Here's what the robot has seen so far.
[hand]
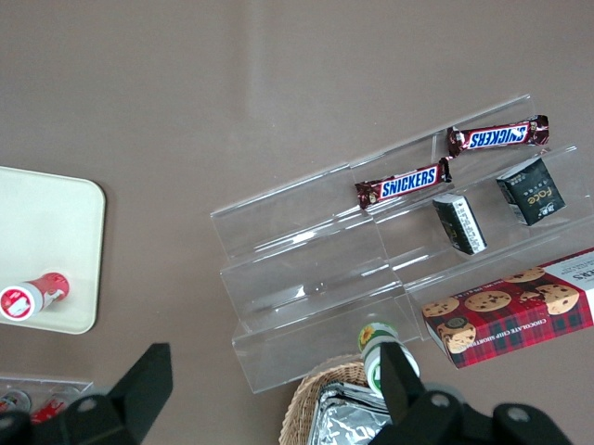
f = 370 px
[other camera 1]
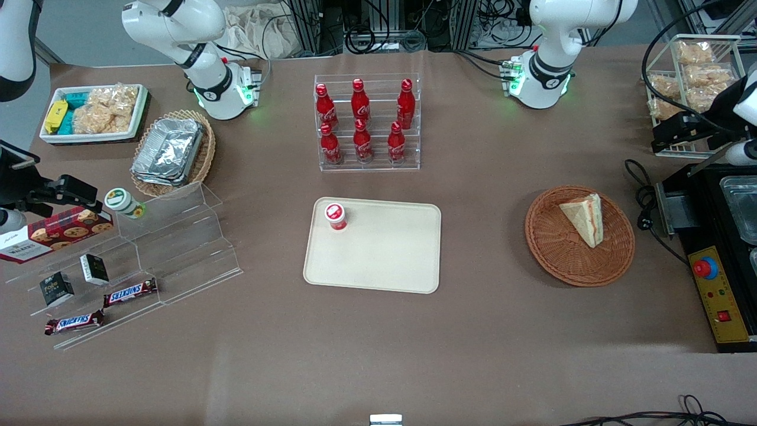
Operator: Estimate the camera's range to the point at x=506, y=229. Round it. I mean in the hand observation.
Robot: roughly 0.57 m
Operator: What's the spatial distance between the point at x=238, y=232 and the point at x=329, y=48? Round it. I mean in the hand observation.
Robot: roughly 0.31 m
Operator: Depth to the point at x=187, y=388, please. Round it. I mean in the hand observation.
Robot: roughly 0.62 m
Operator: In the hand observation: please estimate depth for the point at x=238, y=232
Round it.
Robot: roughly 0.58 m
